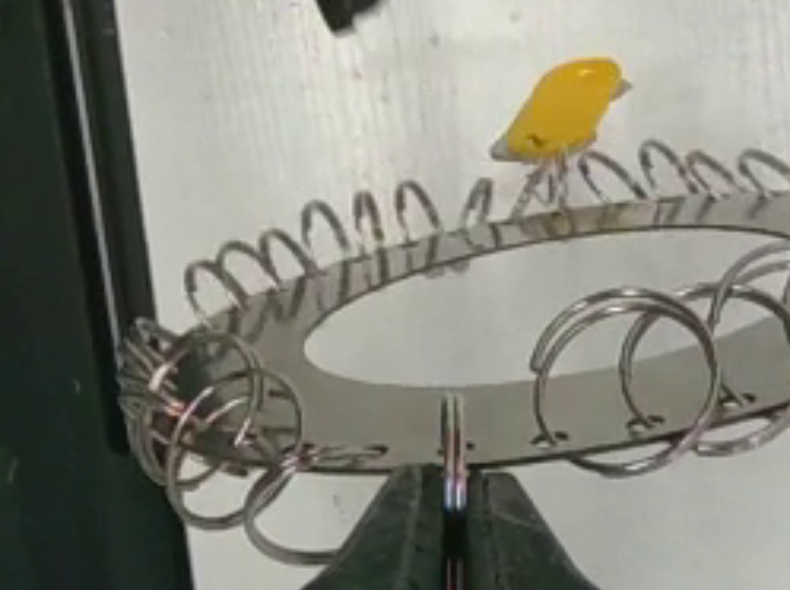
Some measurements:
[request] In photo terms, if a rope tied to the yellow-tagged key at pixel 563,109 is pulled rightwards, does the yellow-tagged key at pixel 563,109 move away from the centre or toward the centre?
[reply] away from the centre
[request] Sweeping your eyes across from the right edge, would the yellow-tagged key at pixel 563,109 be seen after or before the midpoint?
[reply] before
